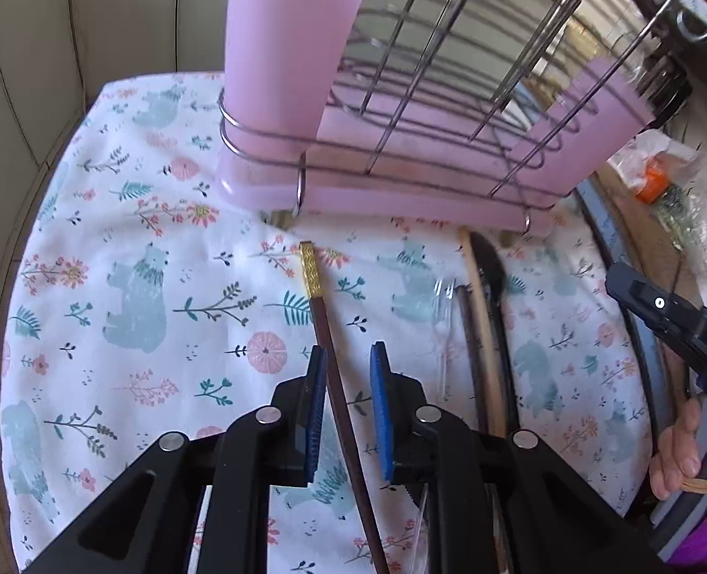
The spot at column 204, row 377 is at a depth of 0.145 m.
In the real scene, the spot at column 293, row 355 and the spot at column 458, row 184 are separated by 0.157 m, point to point.
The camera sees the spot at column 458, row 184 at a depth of 0.209 m.
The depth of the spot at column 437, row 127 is 0.223 m.
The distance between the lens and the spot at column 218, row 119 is 0.214 m.
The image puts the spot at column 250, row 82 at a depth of 0.120 m.
